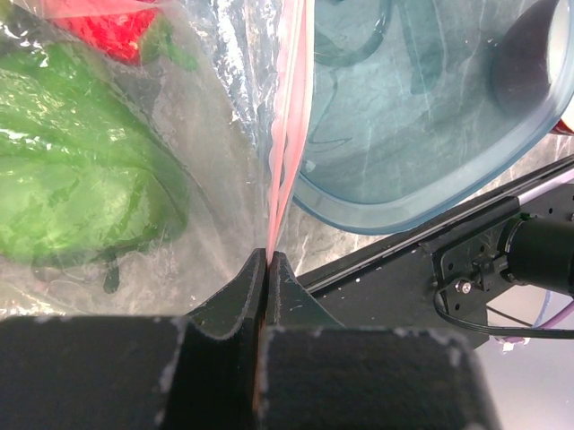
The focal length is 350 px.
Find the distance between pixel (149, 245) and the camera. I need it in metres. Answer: 0.212
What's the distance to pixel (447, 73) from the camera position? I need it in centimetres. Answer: 28.3
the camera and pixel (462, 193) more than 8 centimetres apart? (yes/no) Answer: Yes
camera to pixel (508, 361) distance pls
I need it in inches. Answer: 14.3
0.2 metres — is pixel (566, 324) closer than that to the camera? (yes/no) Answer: No
